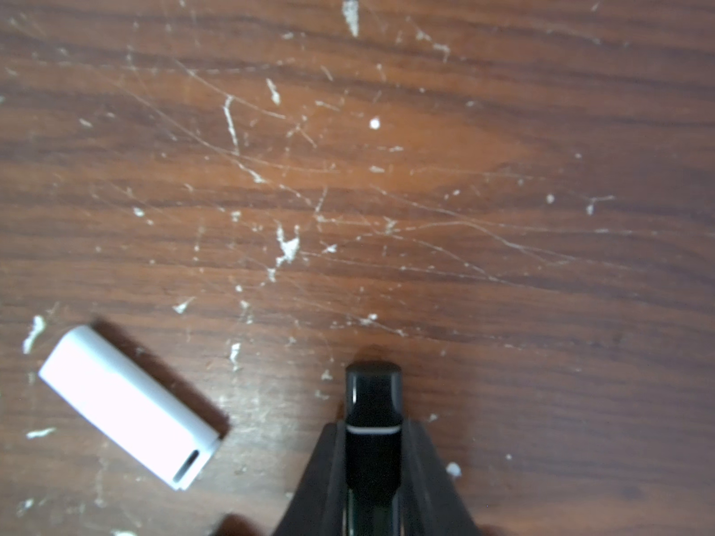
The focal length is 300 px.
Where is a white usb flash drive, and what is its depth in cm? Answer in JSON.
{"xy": [124, 403], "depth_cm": 9.9}
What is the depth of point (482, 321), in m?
0.10
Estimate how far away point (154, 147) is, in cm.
10.1
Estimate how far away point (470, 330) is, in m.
0.10
